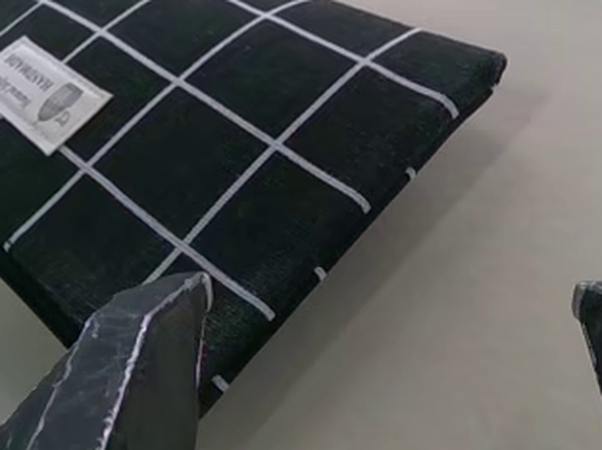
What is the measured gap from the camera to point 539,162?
193 mm

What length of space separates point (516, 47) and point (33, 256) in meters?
0.145

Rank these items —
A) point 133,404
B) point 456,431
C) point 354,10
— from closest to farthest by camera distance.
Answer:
point 133,404, point 456,431, point 354,10

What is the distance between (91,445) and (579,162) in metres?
0.157

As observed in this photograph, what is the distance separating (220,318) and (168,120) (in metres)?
0.067

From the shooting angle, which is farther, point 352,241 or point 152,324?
point 352,241

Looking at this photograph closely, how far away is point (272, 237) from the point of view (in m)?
0.179

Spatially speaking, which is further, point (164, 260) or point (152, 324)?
point (164, 260)

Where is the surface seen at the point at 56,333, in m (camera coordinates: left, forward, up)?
(0.059, 0.188, -0.026)

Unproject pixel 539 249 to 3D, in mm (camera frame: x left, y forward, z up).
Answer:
(-57, 178, -6)

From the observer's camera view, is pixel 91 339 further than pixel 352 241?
No

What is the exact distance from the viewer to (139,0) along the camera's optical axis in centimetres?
24.8

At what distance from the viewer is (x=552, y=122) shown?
198 millimetres

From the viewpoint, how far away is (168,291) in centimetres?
9.0

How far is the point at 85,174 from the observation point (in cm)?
20.9

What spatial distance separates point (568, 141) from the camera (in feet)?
0.633

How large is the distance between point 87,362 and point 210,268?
0.106 metres

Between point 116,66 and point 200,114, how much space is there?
41mm

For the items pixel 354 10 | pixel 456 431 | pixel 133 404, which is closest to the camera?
pixel 133 404

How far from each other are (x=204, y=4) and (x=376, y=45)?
0.206 feet

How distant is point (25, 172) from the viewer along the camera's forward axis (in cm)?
21.6

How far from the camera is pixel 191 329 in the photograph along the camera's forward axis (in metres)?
0.092

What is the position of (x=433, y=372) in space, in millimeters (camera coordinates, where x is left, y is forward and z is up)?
(-29, 167, -32)
